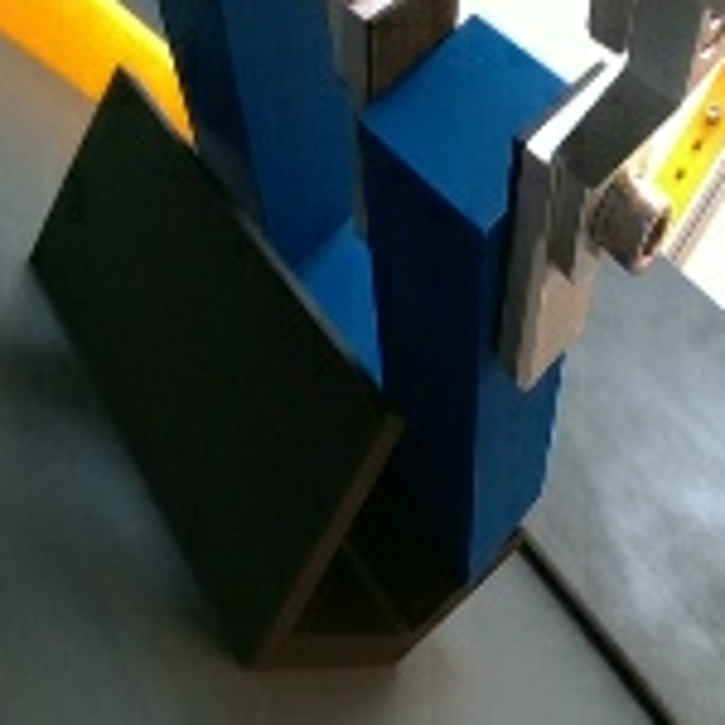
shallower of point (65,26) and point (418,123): Point (418,123).
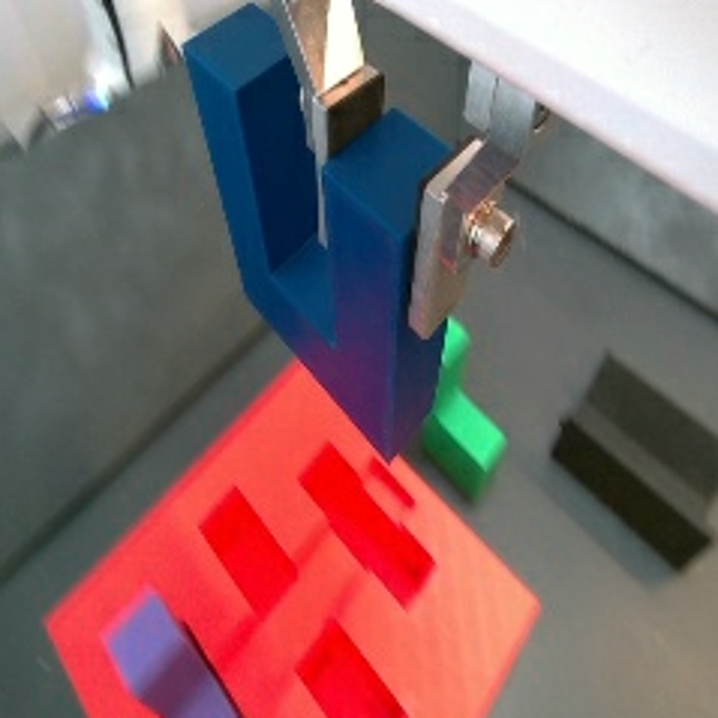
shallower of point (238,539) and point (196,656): Point (196,656).
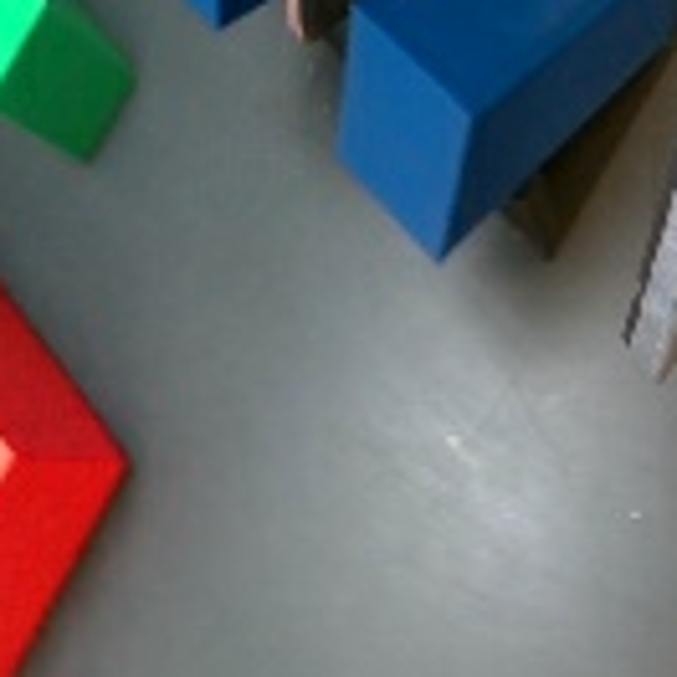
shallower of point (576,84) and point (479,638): Point (576,84).
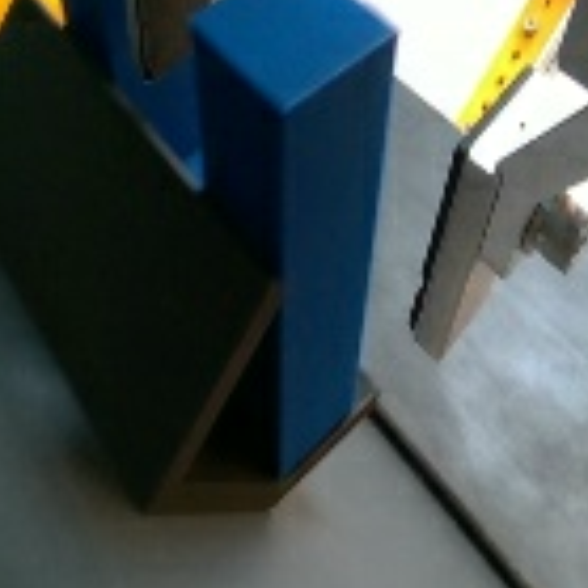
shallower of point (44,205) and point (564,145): Point (564,145).
